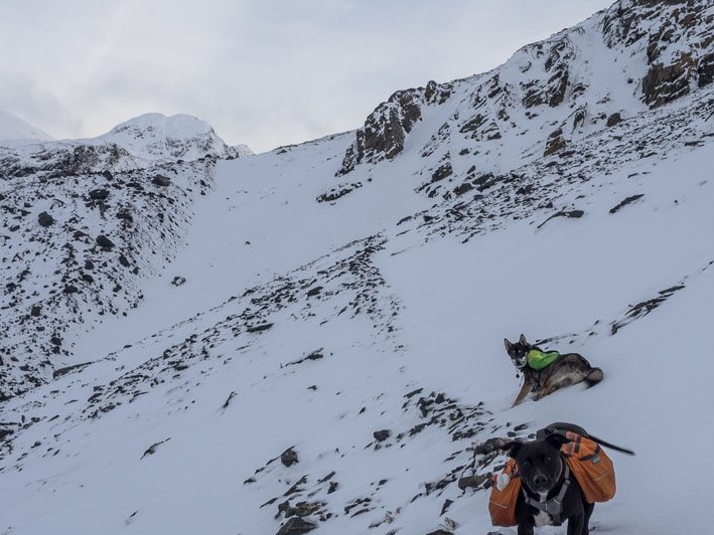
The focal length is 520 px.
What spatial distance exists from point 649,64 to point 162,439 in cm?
3829

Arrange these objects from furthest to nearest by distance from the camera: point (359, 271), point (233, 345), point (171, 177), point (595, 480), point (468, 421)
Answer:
1. point (171, 177)
2. point (359, 271)
3. point (233, 345)
4. point (468, 421)
5. point (595, 480)

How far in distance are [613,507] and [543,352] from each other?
11.1 feet

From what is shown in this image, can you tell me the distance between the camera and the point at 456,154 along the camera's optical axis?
41.2 meters

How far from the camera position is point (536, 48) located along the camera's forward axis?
4789 centimetres

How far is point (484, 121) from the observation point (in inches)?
1717

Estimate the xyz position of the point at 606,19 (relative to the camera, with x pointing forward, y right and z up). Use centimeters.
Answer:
(4540, 2096, 2072)

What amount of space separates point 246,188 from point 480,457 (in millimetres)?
46618

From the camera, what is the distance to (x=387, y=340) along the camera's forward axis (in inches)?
564

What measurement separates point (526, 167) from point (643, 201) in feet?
57.9

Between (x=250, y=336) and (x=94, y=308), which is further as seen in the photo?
(x=94, y=308)

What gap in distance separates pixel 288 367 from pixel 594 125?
96.6 ft

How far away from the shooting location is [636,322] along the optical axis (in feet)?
28.3

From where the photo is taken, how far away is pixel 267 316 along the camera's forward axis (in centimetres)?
2095

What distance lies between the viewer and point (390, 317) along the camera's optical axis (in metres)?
16.1

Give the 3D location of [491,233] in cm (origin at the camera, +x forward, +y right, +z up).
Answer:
(2034, 525, 128)

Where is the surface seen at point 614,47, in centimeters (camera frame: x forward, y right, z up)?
(4145, 1983, 1682)

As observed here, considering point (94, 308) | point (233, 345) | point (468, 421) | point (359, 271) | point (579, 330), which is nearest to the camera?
point (468, 421)

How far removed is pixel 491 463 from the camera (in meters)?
6.13

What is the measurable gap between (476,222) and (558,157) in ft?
32.9

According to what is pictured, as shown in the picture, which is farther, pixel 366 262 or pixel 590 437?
pixel 366 262

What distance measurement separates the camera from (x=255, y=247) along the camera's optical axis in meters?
36.5

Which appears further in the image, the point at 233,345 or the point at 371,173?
the point at 371,173
